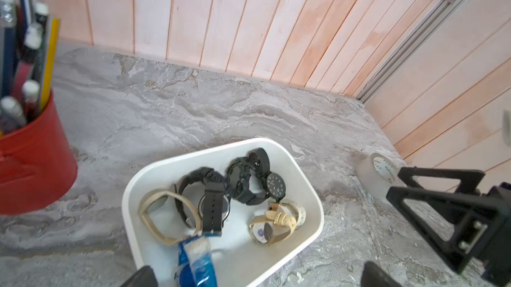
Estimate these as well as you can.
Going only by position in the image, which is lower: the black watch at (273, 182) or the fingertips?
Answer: The fingertips.
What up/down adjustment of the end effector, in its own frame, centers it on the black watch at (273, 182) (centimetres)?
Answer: 10.0 cm down.
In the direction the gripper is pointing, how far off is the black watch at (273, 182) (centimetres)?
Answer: 21.5 cm.
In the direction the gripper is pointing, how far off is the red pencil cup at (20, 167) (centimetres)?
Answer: 8.9 cm.
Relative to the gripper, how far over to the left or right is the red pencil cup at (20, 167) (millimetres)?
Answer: 200 mm left.
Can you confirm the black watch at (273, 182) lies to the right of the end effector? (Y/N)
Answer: Y.
